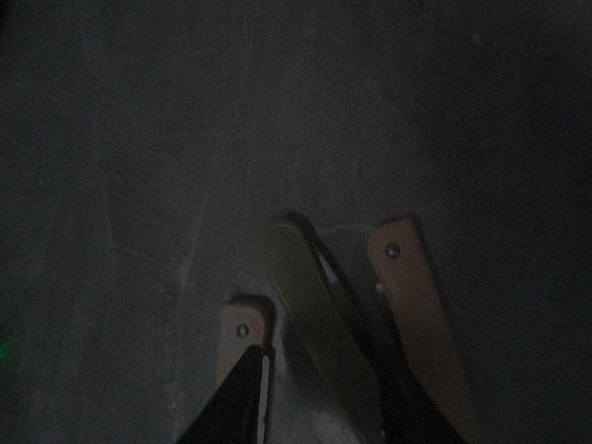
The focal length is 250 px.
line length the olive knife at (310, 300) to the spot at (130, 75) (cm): 15.0
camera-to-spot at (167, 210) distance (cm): 13.2
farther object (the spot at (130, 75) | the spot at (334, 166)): spot at (130, 75)
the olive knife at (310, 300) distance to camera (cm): 10.6
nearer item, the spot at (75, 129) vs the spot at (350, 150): spot at (350, 150)
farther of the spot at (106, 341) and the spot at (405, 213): spot at (106, 341)
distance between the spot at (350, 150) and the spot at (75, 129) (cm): 15.5
